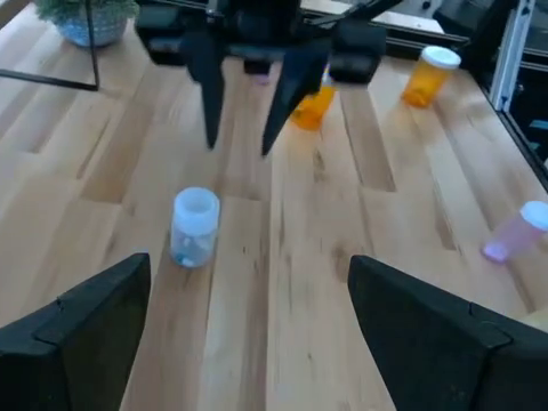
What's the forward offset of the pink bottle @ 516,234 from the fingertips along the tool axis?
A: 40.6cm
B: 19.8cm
B: 19.8cm
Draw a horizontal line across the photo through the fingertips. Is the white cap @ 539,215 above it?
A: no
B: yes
B: yes
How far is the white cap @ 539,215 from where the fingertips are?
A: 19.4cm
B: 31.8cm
B: 31.8cm
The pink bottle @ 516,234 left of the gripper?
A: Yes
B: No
B: No
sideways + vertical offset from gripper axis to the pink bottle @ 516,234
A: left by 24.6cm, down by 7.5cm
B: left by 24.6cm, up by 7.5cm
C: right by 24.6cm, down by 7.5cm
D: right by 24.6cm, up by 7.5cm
C: right by 24.6cm, down by 7.5cm
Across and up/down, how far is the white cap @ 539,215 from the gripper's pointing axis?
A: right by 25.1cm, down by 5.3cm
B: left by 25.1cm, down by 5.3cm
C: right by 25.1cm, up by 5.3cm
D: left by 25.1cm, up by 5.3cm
A: right by 25.1cm, down by 5.3cm
